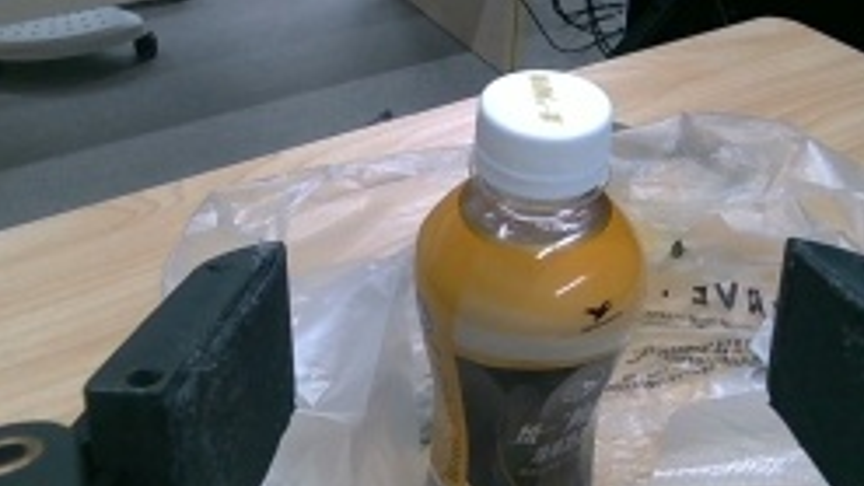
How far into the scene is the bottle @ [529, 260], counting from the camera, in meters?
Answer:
0.171 m
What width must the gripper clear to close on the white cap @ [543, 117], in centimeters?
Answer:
2.8 cm
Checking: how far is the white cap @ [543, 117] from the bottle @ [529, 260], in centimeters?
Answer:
3.2 cm
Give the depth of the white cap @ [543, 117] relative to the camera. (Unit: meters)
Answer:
0.161 m
